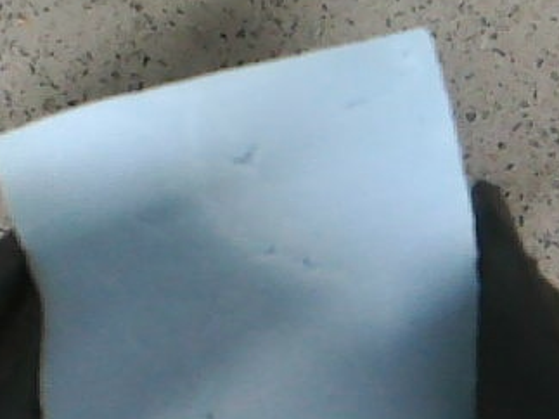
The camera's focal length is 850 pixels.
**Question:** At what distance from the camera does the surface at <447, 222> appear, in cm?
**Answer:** About 10.8 cm.

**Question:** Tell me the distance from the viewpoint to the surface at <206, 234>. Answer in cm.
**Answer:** About 10.6 cm.

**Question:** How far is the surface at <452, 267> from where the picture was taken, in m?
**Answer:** About 0.109 m.

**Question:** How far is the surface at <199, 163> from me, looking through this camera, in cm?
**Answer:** About 10.4 cm.

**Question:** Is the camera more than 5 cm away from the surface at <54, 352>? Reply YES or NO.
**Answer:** YES.

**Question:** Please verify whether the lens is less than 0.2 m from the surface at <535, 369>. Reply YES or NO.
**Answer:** YES.

